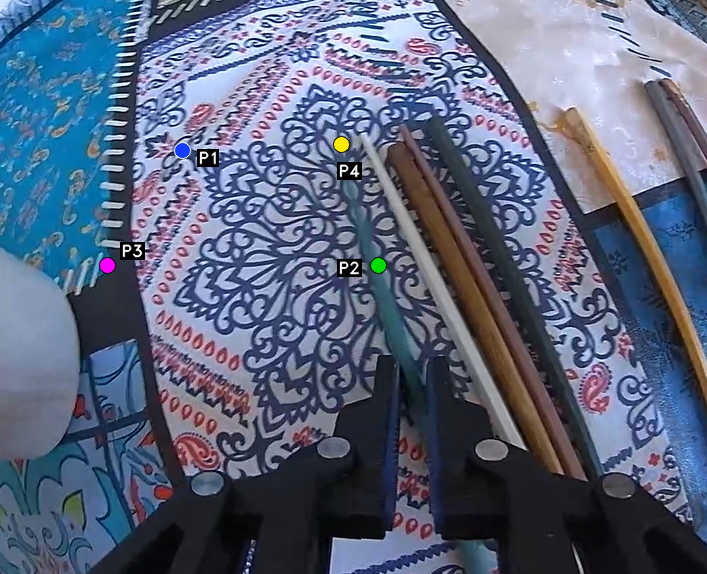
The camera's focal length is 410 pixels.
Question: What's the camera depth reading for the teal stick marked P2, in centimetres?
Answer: 13.8

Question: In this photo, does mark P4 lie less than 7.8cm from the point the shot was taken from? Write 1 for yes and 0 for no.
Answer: 0

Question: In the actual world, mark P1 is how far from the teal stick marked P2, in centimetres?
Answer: 9.9

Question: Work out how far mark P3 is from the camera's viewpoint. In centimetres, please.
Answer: 14.7

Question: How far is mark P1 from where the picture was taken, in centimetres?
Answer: 15.8

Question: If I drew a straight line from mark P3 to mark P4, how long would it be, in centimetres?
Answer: 10.8

